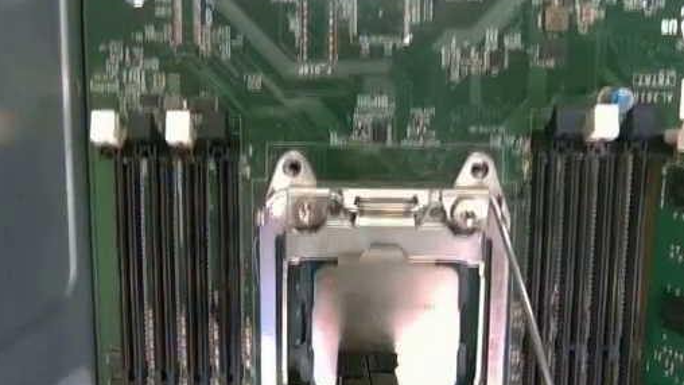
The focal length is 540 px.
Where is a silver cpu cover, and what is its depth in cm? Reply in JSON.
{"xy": [379, 268], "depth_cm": 15.6}
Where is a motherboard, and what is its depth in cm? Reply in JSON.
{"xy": [465, 20], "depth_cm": 15.7}
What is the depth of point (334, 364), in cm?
15.9
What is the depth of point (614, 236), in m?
0.158
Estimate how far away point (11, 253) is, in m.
0.130
